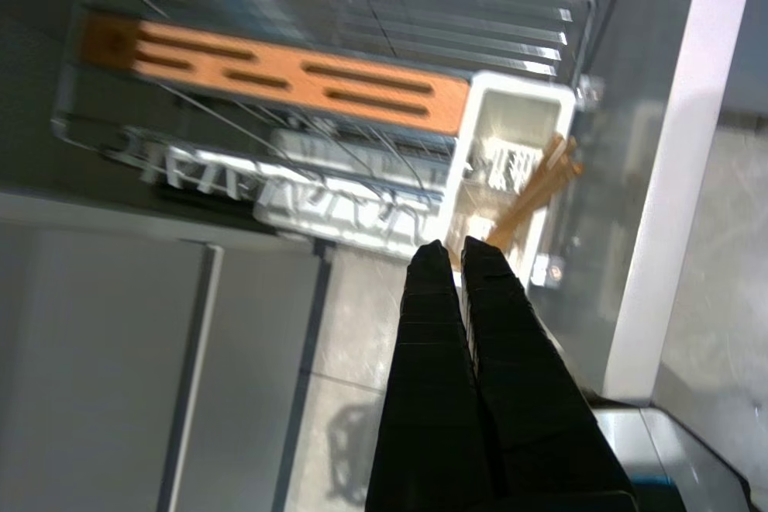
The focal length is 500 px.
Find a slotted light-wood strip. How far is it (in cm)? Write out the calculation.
Pixel: (296, 74)
Endpoints: (269, 99), (279, 45)
Apparent span = √((279 - 269)² + (99 - 45)²) = 55 px
True span ≈ 4.4 cm
Depth = focal length · true span / apparent span = 500 · 4.4 / 55 = 40.0 cm
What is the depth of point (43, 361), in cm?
38.6
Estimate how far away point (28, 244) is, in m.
0.356
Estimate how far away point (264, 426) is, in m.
0.828
